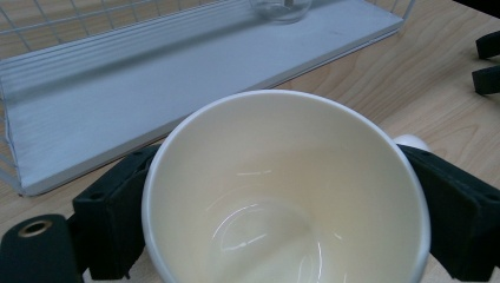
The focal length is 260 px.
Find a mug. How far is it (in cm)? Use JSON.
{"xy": [283, 195], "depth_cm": 12.3}
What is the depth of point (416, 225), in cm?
7.0
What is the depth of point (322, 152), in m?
0.101
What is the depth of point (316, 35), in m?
0.270
